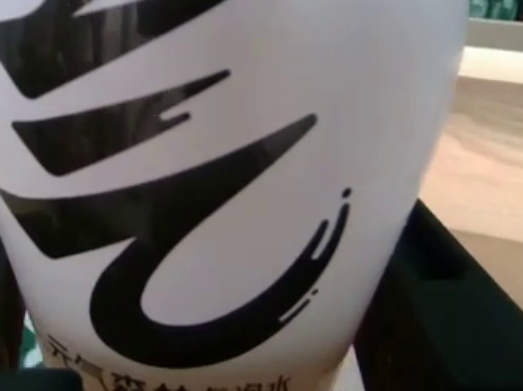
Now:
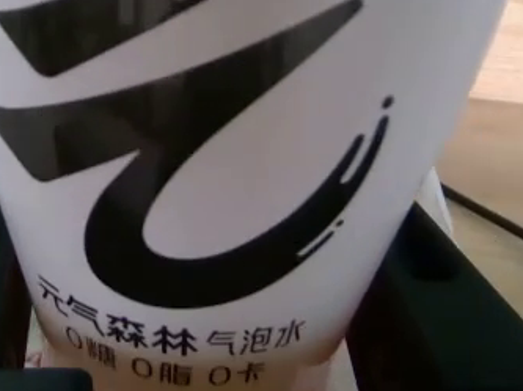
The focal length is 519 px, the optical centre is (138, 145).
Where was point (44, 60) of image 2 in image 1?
on the gripper
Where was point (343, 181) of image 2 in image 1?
on the gripper
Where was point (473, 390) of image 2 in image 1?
on the gripper
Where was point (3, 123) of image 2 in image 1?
on the gripper
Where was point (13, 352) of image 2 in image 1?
on the gripper
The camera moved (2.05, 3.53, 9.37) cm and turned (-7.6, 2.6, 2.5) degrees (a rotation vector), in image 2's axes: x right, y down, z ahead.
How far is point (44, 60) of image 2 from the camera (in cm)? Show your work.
Same point in image 1: it moves with the camera, so can't triangulate
Estimated depth ≈ 5.5 cm
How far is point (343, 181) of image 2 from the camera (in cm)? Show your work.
Same point in image 1: it moves with the camera, so can't triangulate
Estimated depth ≈ 6.0 cm
